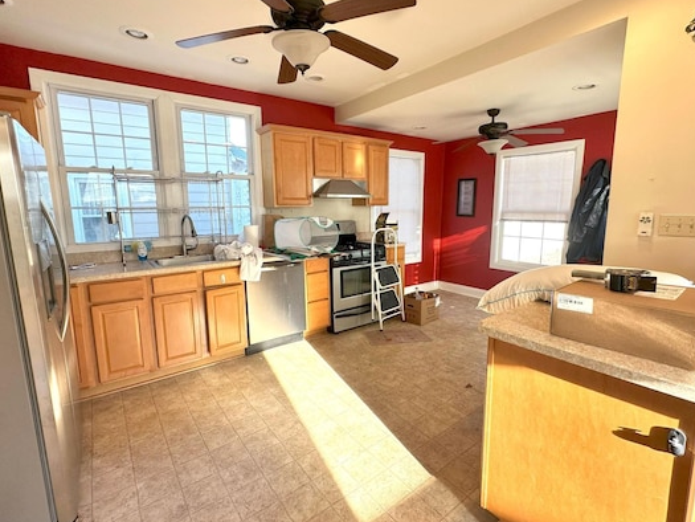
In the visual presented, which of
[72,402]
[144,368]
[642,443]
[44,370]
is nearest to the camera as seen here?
[642,443]

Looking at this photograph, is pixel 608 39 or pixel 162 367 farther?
pixel 162 367

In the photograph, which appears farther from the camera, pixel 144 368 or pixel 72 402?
pixel 144 368

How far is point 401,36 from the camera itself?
91.8 inches

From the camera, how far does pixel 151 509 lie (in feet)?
5.25

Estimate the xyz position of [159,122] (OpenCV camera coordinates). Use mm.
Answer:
(-1727, -1277, 3060)

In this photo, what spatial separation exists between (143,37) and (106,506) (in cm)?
288

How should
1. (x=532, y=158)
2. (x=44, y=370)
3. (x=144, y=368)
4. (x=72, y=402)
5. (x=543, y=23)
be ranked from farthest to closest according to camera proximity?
(x=532, y=158), (x=144, y=368), (x=543, y=23), (x=72, y=402), (x=44, y=370)

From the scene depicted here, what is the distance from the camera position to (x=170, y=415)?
2.32 metres

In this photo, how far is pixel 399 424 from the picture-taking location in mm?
2180

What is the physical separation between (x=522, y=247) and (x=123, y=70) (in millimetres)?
4876

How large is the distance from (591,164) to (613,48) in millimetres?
2004

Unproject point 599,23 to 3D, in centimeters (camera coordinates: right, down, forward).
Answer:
(143, -135, 186)

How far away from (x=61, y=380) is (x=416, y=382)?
222cm

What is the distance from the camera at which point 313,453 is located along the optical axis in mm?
1941

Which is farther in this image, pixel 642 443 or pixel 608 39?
pixel 608 39

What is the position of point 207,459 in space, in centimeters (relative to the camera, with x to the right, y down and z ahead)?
(-79, 112, 191)

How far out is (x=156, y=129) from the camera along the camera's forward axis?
10.1 feet

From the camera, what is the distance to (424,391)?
2.55 metres

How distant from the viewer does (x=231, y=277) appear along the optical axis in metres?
2.99

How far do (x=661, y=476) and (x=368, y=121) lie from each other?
3907 millimetres

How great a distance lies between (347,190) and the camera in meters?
3.90

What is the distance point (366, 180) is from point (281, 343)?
222 cm
